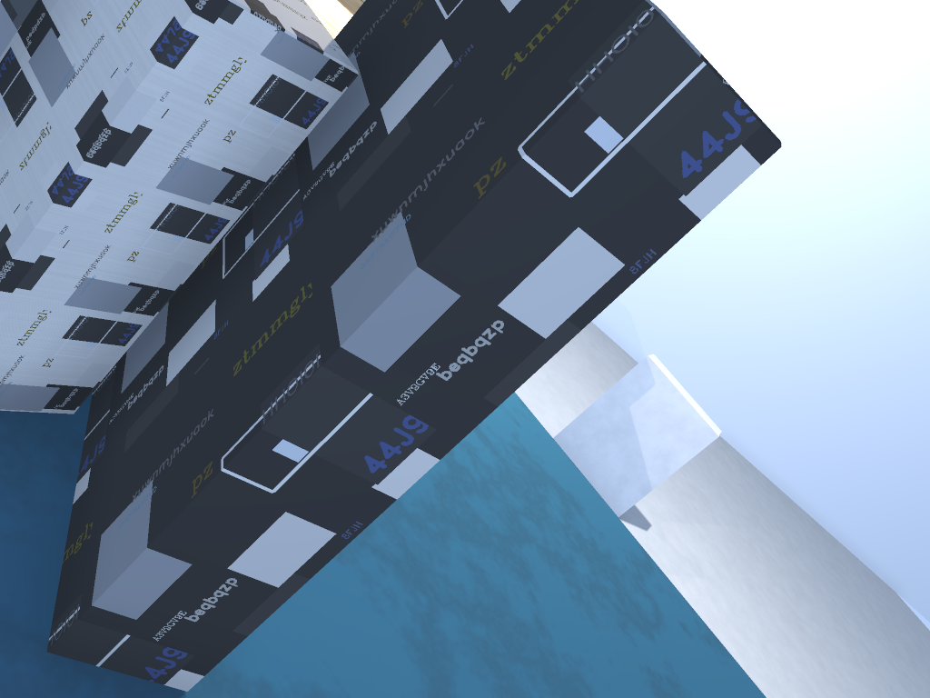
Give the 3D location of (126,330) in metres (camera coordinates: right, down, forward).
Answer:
(-0.137, -0.008, 0.368)

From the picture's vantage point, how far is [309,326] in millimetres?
274

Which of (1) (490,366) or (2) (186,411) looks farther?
(2) (186,411)

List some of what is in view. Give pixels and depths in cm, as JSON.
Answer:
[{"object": "box", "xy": [383, 305], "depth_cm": 24.7}]

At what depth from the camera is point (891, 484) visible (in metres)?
4.150

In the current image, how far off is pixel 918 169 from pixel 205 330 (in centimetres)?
371.9

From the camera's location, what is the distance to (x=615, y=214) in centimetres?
24.4

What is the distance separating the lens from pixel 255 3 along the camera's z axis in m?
0.290

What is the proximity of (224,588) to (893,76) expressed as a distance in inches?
142.79

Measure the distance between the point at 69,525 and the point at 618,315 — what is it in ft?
11.634

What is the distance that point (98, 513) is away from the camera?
0.332 meters

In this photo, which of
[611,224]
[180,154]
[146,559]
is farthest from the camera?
[180,154]

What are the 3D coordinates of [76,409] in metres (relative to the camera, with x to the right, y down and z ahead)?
(-0.167, 0.026, 0.391)

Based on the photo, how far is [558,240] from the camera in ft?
0.806

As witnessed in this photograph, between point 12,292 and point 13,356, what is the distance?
3.7cm

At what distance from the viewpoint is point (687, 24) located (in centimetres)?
327.9

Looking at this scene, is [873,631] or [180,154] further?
[873,631]

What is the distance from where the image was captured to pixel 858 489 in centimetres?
416.5
